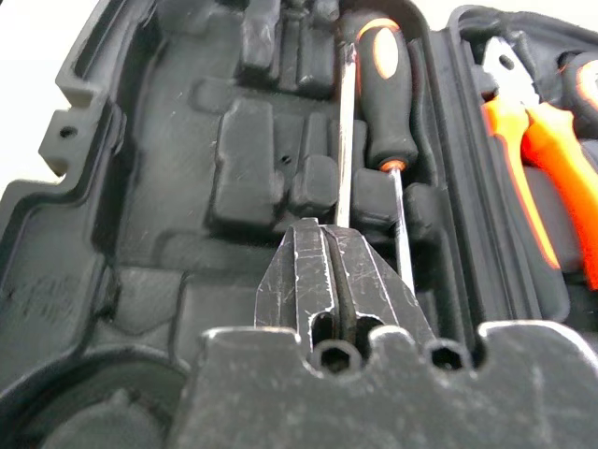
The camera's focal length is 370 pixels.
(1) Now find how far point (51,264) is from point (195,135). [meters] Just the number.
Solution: 0.072
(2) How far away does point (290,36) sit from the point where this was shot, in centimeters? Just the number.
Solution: 17.6
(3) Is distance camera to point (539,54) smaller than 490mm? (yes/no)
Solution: yes
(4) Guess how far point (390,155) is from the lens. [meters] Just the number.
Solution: 0.144
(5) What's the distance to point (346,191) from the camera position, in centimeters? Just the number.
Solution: 13.1
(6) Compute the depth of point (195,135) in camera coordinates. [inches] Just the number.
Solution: 5.8
